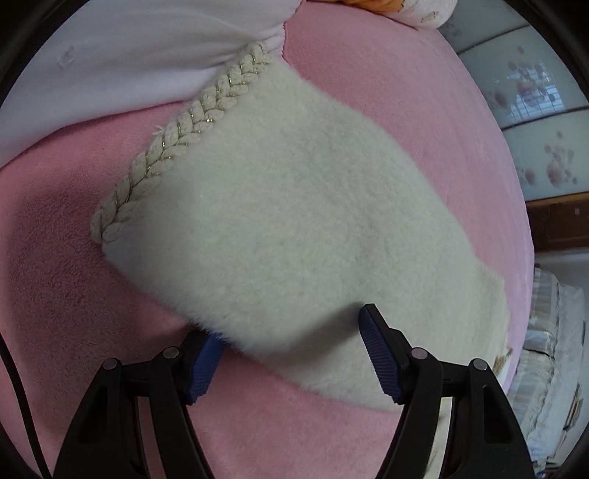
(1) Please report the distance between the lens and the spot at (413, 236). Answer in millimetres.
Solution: That's 142 millimetres.
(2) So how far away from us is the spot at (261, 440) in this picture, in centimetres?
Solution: 9.2 centimetres or so.
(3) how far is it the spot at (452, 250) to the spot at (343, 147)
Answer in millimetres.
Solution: 142 millimetres or so.
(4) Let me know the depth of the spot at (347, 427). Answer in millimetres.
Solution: Its depth is about 116 millimetres.
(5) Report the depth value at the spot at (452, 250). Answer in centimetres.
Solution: The camera is 17.3 centimetres from the spot at (452, 250).
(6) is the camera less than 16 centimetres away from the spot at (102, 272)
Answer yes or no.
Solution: yes
